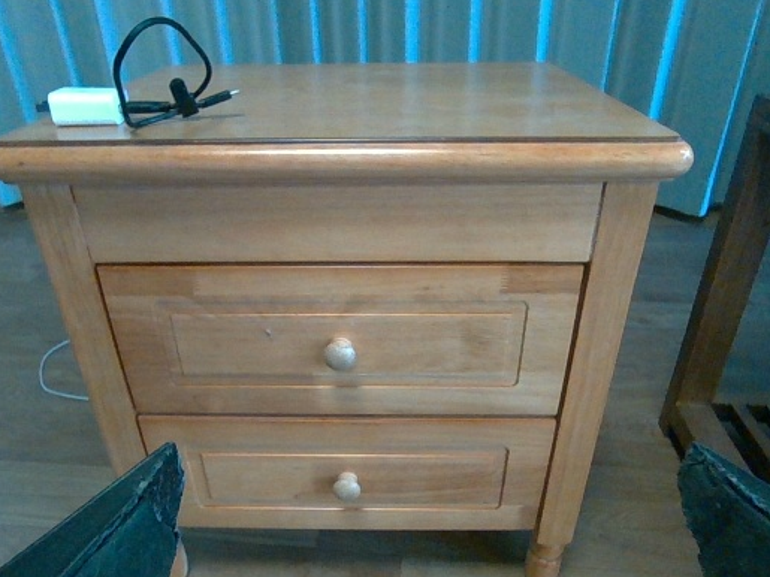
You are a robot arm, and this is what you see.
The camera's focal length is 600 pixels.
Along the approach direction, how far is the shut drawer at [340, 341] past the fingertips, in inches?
12.8

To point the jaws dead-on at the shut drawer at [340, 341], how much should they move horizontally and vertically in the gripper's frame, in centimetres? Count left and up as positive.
[3.3, -17.9]

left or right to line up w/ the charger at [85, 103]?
left

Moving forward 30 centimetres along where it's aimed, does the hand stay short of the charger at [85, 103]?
yes

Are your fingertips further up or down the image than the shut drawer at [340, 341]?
down

